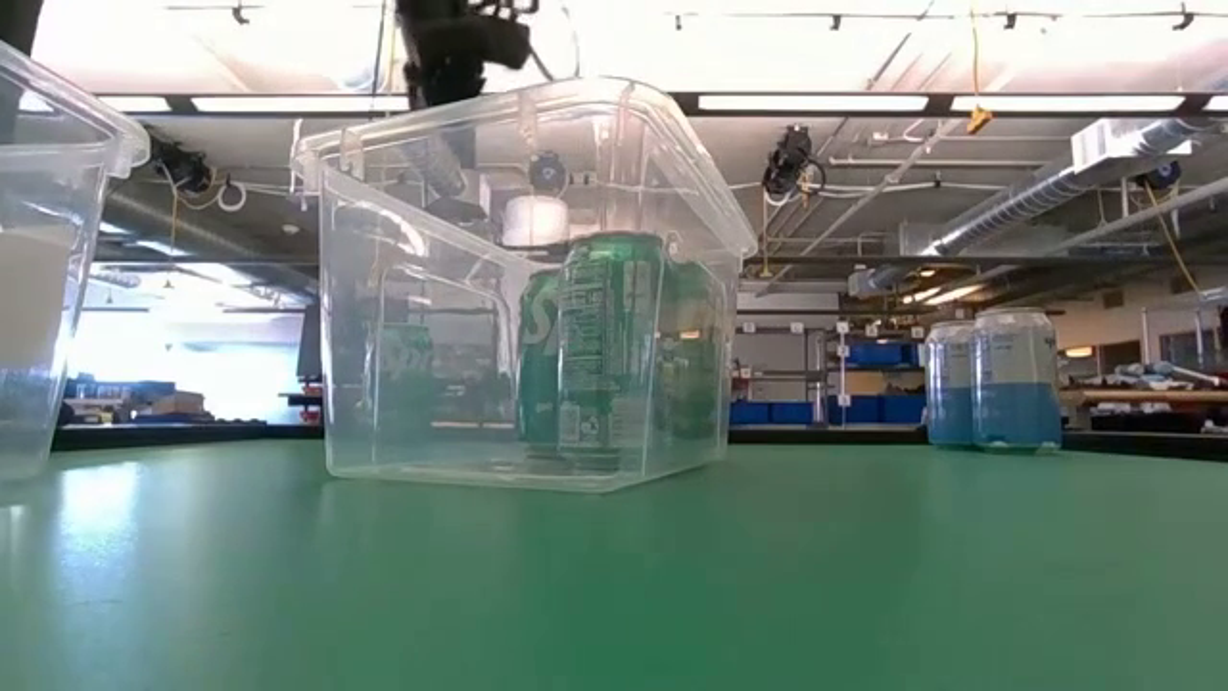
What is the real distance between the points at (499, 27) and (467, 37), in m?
0.086
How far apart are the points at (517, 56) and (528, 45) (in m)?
0.015
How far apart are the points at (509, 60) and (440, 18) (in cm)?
7.5
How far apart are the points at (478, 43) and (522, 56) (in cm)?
8.8
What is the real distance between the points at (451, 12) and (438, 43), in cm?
8.5
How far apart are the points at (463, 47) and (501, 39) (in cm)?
8.8
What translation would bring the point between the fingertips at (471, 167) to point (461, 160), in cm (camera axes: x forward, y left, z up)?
-1.0, 0.6, 0.4
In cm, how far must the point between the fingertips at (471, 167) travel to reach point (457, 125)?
3.9
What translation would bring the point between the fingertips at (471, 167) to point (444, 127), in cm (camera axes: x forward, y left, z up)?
-2.8, 1.8, 2.8
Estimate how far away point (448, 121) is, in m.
0.554
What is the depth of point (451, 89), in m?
0.536
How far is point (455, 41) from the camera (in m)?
0.477
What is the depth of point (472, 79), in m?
0.540
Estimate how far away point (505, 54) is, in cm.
57.2
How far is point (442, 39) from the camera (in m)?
0.473
